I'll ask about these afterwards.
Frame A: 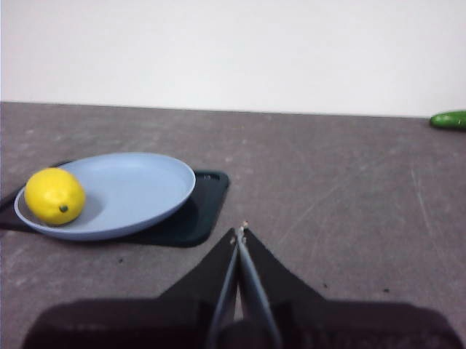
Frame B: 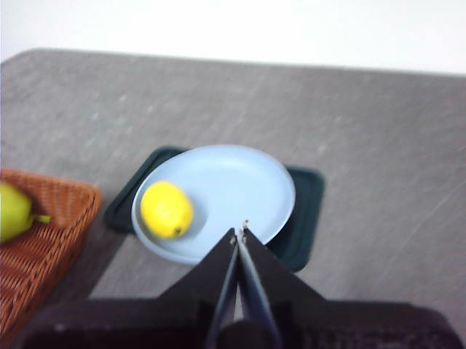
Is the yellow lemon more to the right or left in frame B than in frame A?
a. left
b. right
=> b
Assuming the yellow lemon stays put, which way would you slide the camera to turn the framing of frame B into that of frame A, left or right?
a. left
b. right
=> b
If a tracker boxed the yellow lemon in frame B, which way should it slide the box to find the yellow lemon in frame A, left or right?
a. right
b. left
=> b
